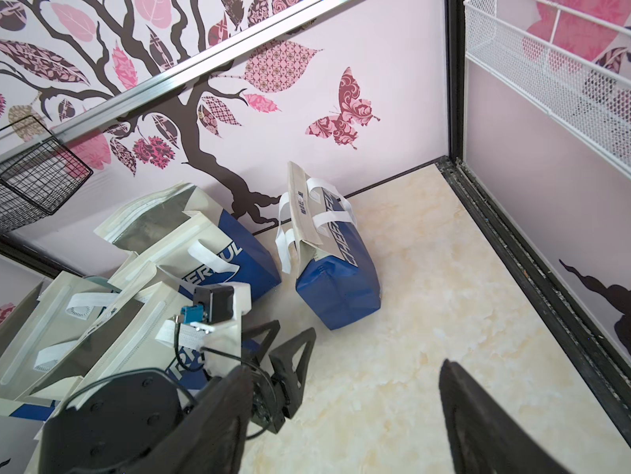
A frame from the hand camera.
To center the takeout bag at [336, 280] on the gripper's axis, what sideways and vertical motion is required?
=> left 0.7 inches / down 7.4 inches
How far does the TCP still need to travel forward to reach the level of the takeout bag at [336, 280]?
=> 11.9 inches
